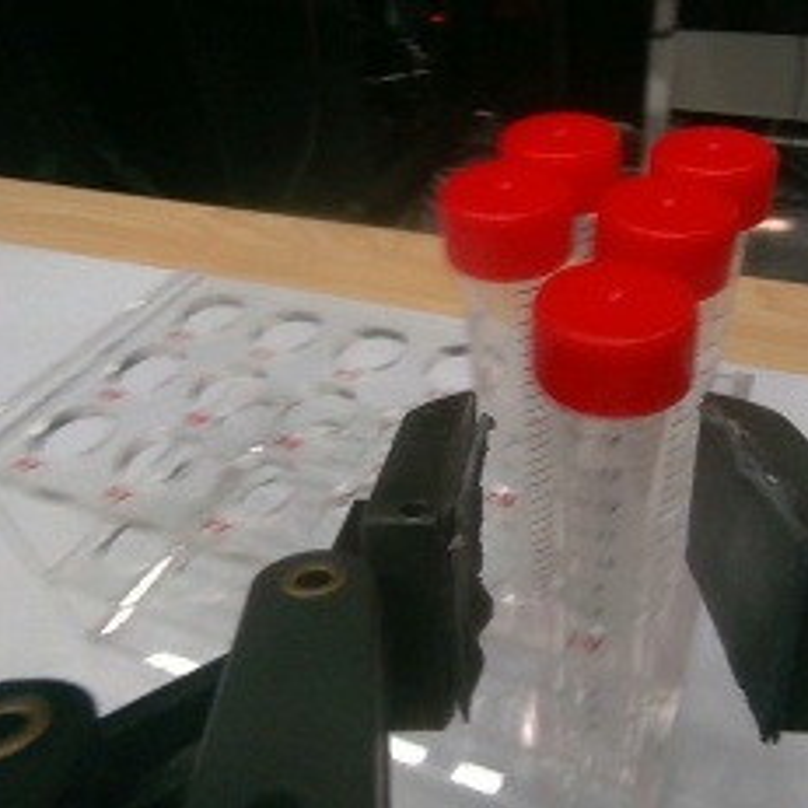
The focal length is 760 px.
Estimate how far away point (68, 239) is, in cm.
43.2
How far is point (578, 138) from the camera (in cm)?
13.0
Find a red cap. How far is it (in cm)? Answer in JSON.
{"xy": [613, 306], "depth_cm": 9.1}
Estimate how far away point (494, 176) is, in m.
0.119
